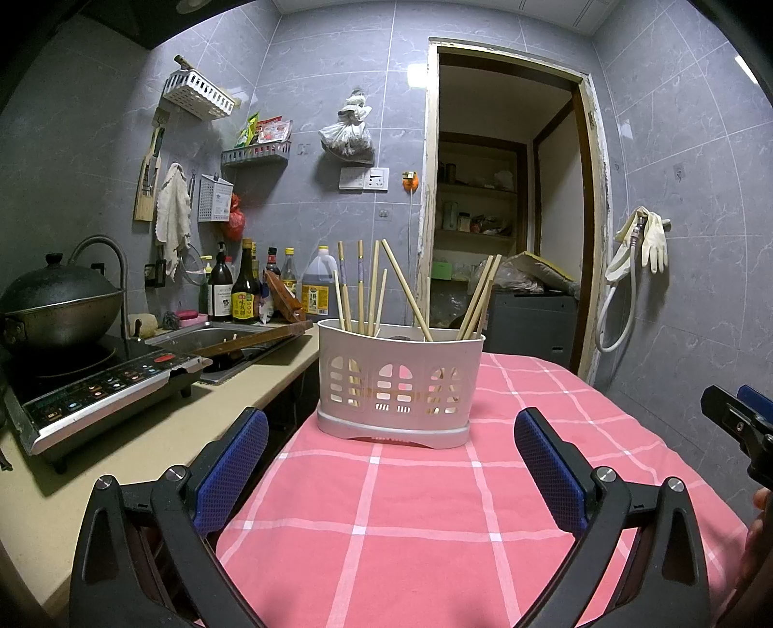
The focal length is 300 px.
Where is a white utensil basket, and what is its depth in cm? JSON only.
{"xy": [382, 389], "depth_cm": 30.9}
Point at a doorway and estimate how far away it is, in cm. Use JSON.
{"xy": [516, 173], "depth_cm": 198.2}
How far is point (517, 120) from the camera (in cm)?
176.1
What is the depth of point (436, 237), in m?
2.223
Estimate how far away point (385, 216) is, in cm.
96.7
